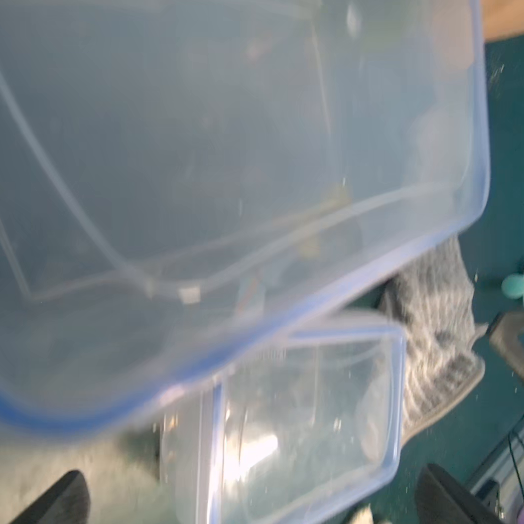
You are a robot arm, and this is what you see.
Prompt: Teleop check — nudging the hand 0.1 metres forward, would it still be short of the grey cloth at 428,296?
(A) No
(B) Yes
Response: B

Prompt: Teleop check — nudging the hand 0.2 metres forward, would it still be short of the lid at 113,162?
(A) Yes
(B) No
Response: B

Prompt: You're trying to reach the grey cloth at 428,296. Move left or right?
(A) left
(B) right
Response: B

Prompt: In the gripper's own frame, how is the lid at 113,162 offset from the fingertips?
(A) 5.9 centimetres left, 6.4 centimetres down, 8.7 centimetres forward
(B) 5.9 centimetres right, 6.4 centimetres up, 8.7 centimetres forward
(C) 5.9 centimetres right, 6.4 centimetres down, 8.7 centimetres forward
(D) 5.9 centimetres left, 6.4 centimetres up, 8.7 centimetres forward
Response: D

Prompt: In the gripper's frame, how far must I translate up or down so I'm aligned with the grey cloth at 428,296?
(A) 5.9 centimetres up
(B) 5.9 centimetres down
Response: B

